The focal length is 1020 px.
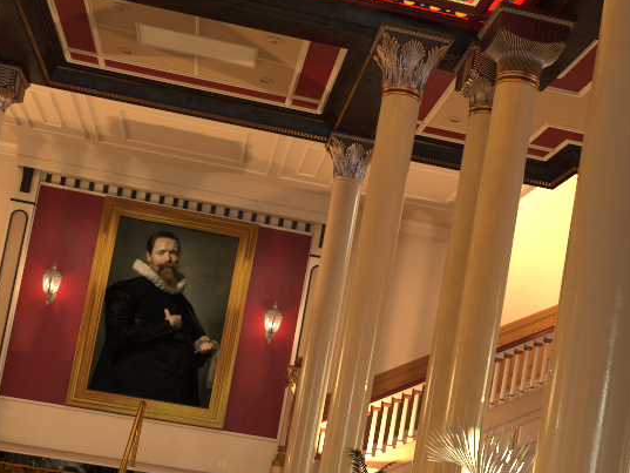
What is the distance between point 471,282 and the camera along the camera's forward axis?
832 cm

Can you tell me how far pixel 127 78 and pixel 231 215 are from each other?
4.90 meters

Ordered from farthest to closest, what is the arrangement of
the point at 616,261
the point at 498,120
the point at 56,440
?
the point at 56,440 → the point at 498,120 → the point at 616,261

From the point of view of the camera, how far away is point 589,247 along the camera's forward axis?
135 inches

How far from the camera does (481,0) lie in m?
9.24

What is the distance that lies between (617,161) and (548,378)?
30.1 inches

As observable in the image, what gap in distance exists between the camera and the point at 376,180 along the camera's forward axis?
9229mm

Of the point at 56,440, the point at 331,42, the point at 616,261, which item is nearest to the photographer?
the point at 616,261

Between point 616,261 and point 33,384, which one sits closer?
point 616,261

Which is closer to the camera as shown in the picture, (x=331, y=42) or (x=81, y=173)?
(x=331, y=42)

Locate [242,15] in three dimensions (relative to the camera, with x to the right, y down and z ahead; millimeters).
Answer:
(-682, -1995, 9759)

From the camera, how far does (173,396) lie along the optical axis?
54.2ft

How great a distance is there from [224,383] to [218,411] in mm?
470

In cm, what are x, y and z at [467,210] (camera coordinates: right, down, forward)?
(138, -22, 925)

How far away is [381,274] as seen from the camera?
29.6 feet

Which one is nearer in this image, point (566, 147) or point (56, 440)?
point (566, 147)

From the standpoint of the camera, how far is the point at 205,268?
1701 centimetres

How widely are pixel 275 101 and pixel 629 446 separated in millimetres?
9908

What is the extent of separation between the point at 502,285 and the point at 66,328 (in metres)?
9.98

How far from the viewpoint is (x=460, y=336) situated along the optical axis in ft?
27.0

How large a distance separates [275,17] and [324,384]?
4.42 m

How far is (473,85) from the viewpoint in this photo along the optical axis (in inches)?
374

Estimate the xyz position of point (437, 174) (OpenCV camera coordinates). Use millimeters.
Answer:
(1764, -880, 14925)
